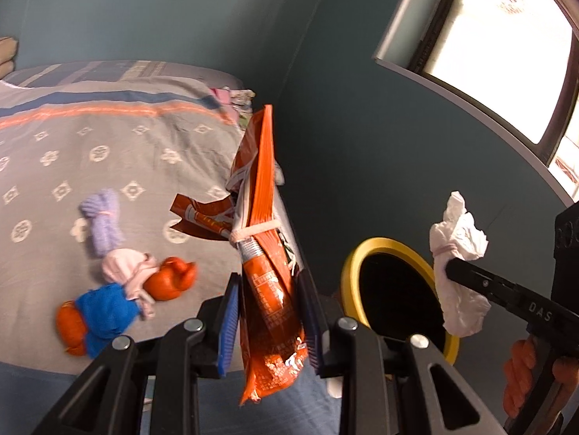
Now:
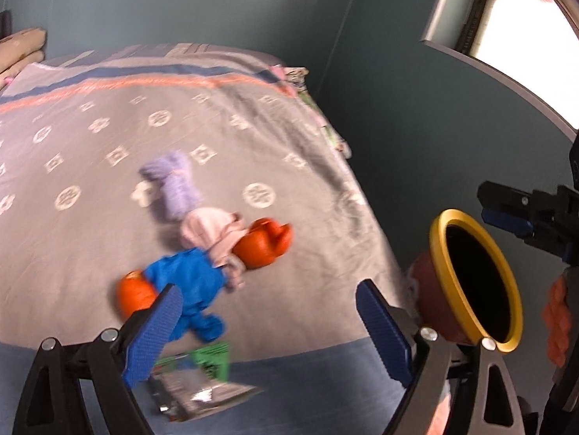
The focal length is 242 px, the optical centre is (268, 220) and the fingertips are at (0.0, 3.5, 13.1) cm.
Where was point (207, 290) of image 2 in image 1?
[121, 319]
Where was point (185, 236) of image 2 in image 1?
[106, 273]
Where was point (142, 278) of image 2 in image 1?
[74, 307]
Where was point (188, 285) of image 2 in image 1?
[105, 315]
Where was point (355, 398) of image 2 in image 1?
[251, 419]
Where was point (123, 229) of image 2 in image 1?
[63, 263]
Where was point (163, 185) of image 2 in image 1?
[93, 225]
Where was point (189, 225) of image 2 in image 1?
[108, 264]
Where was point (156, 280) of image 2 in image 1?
[83, 309]
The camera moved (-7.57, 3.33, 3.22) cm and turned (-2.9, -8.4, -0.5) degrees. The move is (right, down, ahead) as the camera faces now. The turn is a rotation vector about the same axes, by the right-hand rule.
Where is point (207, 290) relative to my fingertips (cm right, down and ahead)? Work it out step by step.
Match in image 1: (121, 319)
Lens distortion: too large to triangulate
Depth: about 21.1 cm
Right of the camera: about -5.6 cm
Down from the camera: about 6.5 cm
From the fingertips = (right, down, depth) - fingertips = (-5.6, 6.5, 21.1) - (0.0, 3.5, 13.1) = (-5.6, 3.0, 8.0) cm
If I closed now, would that point be between the fingertips? no
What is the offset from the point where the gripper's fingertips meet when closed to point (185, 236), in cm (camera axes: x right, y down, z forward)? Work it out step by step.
Match in image 1: (106, 273)
Lens distortion: too large to triangulate
Depth: about 23.7 cm
Right of the camera: about -8.5 cm
Down from the camera: about 1.7 cm
From the fingertips = (right, down, depth) - fingertips = (-8.5, 1.7, 23.7) - (0.0, 3.5, 13.1) = (-8.5, -1.8, 10.6) cm
If I closed now, would that point be between the fingertips? no
